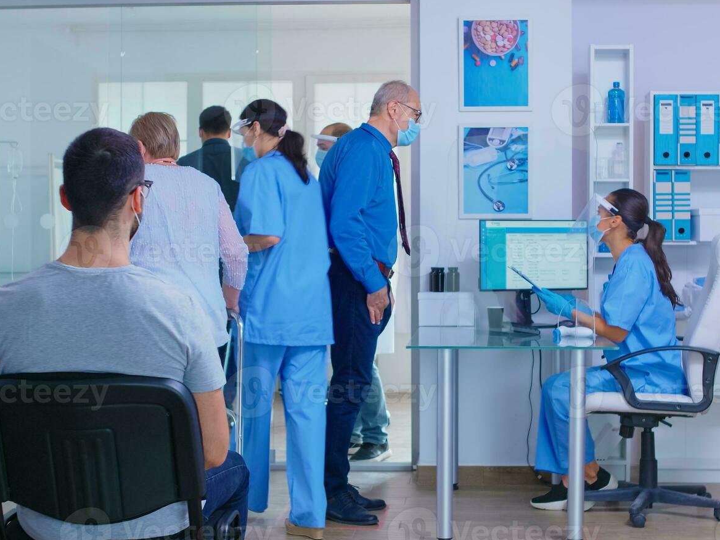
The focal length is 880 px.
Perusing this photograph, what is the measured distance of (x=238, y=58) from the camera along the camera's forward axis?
4.36 meters

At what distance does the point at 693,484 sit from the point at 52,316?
3.31 metres

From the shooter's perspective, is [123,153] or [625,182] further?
[625,182]

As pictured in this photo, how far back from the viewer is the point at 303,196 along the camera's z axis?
331cm

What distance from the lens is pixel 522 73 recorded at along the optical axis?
4.09 m

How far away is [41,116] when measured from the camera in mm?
4389

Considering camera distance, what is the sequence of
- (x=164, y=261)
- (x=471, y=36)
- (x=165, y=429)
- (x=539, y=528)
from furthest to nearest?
1. (x=471, y=36)
2. (x=539, y=528)
3. (x=164, y=261)
4. (x=165, y=429)

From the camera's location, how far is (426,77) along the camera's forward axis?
4.11 meters

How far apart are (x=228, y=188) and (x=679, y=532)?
2.47 meters

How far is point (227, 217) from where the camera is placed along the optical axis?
2.98m

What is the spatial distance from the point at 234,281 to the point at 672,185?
2.22 metres

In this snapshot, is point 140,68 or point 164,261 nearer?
point 164,261

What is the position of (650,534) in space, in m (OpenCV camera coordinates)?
(1.10, 1.01, 3.34)

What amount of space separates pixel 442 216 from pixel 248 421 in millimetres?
1369

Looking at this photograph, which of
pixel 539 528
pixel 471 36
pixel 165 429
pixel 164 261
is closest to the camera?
pixel 165 429

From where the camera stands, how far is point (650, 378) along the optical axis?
355 centimetres

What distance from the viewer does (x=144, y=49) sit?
439 centimetres

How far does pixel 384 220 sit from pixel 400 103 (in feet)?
1.60

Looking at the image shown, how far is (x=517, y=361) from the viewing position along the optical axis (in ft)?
13.7

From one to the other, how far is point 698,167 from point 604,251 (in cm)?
58

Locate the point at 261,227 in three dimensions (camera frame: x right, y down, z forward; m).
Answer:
(-0.36, -0.15, 3.24)

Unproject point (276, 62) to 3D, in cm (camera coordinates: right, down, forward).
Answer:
(-41, -102, 434)

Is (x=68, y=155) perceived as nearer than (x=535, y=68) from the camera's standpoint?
Yes
